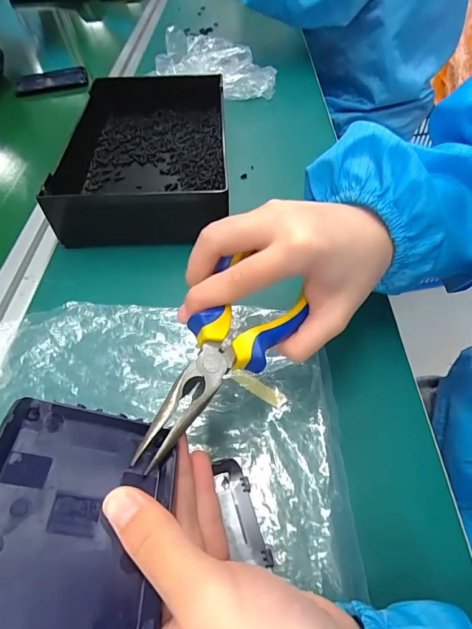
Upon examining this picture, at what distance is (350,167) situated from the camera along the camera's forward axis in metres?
0.234

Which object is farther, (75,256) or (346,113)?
(346,113)

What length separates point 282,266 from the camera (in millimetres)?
195

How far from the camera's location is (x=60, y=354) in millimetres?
281

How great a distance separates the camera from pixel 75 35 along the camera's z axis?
1.291 m

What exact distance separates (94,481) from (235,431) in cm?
10.9

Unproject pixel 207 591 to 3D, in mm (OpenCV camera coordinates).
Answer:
(-9, 86, 117)

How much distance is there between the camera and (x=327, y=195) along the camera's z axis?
0.830ft

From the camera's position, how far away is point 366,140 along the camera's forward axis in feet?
0.750

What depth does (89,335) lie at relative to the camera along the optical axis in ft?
0.954

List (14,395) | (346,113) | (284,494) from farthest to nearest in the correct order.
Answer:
1. (346,113)
2. (14,395)
3. (284,494)

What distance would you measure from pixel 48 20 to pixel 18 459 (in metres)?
1.517

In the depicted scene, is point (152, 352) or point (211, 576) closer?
point (211, 576)

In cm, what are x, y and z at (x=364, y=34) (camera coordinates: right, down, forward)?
(22.5, -49.1, 65.8)

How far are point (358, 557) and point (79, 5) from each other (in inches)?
52.71

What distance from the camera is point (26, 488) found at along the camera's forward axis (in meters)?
0.139

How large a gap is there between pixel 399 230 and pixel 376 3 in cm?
61.8

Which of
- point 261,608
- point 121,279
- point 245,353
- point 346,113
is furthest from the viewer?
point 346,113

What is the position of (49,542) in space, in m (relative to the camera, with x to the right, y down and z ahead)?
(-0.066, 0.080, 0.132)

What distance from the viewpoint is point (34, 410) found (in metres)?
0.158

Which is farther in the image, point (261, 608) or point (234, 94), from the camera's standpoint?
point (234, 94)

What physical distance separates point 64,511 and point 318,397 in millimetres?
162

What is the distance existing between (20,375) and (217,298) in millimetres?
166
